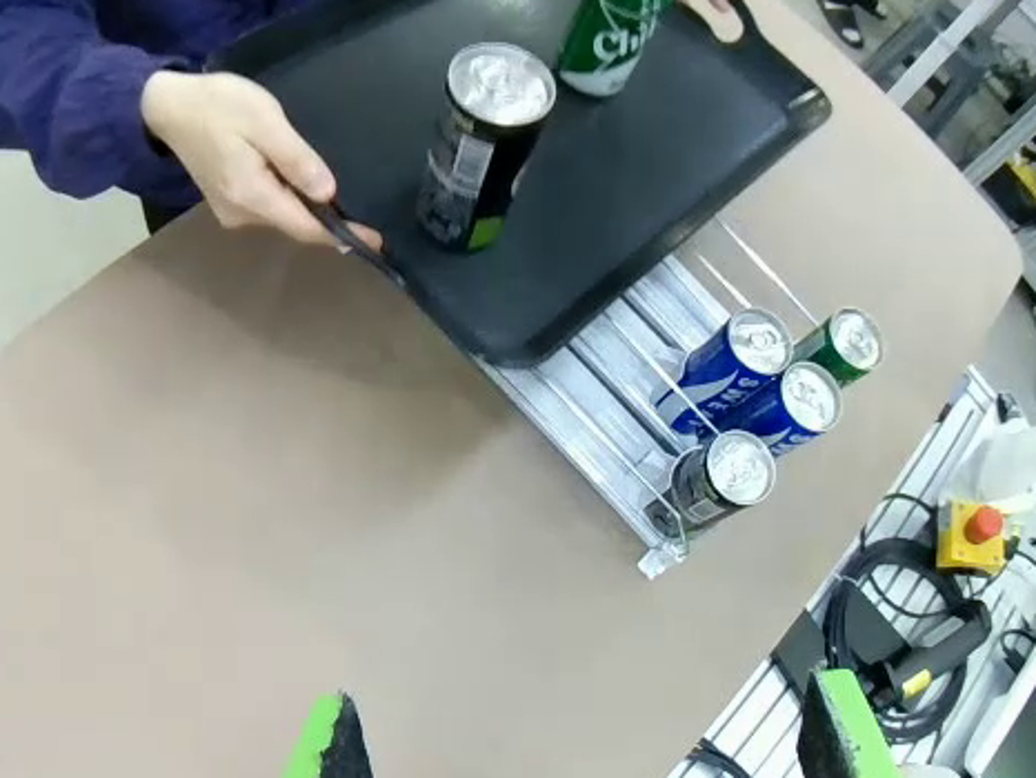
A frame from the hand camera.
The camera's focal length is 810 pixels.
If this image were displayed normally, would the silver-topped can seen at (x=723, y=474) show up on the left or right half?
right

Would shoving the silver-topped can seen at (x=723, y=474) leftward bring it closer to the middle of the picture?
yes

